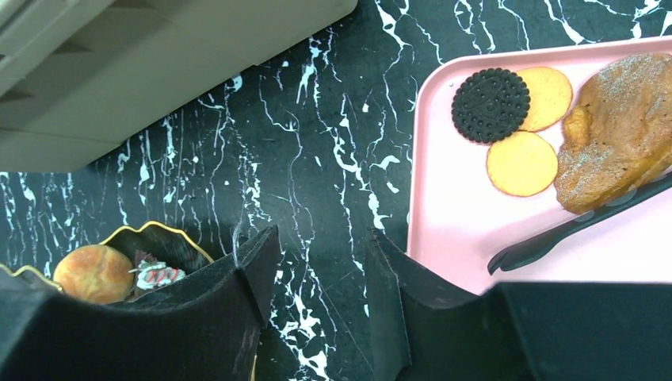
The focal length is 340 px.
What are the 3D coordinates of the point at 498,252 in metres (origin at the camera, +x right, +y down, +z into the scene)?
(0.110, 0.039, 0.233)

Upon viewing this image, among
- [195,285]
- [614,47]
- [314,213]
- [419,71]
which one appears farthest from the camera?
[314,213]

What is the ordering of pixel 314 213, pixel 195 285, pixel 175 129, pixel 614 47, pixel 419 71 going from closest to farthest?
pixel 195 285 → pixel 614 47 → pixel 419 71 → pixel 314 213 → pixel 175 129

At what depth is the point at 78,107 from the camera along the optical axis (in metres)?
0.287

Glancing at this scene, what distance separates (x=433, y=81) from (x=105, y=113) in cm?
28.6

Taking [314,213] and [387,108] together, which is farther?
[314,213]

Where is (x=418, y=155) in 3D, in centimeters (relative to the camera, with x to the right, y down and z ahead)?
(6.0, -2.8, 25.0)

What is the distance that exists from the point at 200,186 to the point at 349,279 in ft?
0.601

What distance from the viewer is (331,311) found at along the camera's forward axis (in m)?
0.289

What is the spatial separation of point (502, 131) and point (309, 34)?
17.1cm

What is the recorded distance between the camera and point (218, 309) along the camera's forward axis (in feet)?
0.254

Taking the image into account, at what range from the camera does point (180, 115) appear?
0.365 meters

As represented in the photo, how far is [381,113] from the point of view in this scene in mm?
273

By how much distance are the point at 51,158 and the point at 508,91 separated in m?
0.440

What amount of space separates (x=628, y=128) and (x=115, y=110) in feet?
1.266

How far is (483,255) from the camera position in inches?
9.34

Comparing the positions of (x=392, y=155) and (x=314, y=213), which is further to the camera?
(x=314, y=213)

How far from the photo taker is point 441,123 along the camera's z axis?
24.9 cm

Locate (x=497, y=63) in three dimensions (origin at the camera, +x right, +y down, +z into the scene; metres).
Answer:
(0.109, -0.088, 0.231)

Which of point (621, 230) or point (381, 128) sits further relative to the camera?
point (381, 128)

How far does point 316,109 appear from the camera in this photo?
0.297 meters

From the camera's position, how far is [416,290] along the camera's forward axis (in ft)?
0.246

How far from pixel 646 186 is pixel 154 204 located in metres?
0.420
